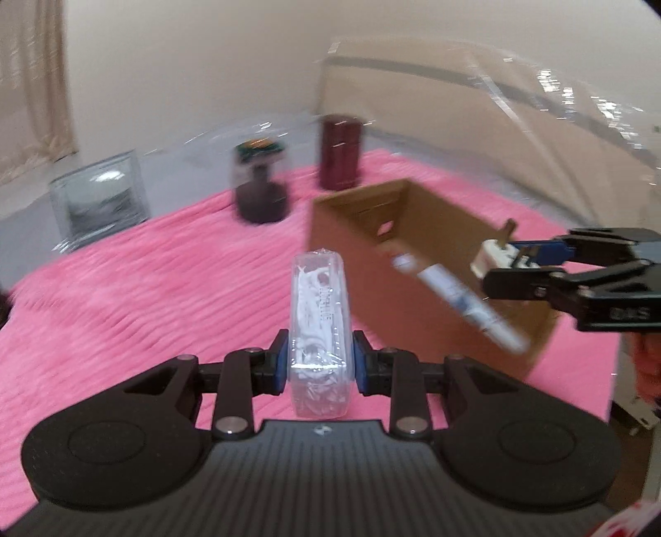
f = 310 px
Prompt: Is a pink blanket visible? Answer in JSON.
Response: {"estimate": true}

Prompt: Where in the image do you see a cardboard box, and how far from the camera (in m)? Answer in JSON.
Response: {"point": [434, 264], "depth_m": 0.497}

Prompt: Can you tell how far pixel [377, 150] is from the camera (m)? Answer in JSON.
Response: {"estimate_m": 1.035}

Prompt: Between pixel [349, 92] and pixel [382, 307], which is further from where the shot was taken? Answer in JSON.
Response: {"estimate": "pixel [349, 92]"}

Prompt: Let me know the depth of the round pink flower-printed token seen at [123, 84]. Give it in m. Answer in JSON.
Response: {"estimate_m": null}

